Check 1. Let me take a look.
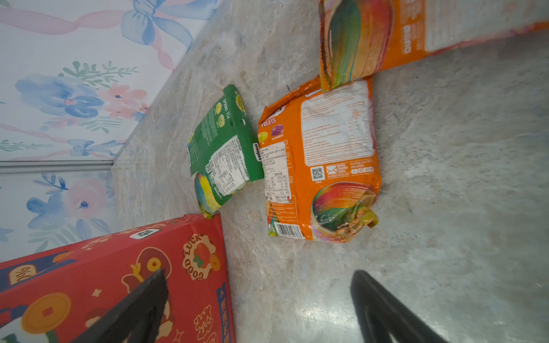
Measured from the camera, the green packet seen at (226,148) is 25.3cm away.
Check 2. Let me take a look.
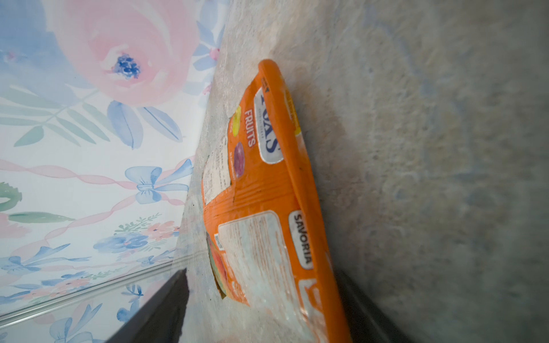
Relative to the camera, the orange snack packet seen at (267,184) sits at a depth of 8.9cm.
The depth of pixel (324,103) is 9.5cm.
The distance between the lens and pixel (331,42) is 8.9cm.
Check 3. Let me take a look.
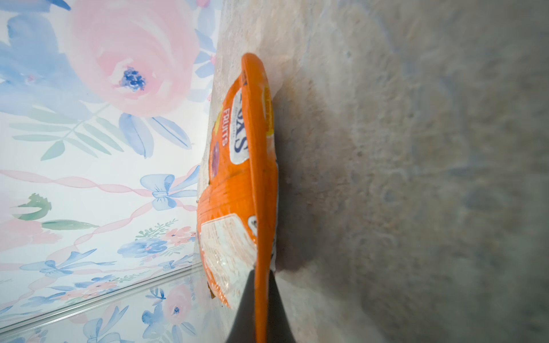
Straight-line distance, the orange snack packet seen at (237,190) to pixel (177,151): 29.3cm.
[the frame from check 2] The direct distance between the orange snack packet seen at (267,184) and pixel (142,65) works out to 22.9cm.
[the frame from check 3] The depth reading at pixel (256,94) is 8.5cm.
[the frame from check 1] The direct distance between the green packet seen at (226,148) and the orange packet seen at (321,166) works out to 13.1cm.
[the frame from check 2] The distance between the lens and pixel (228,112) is 19.0cm.
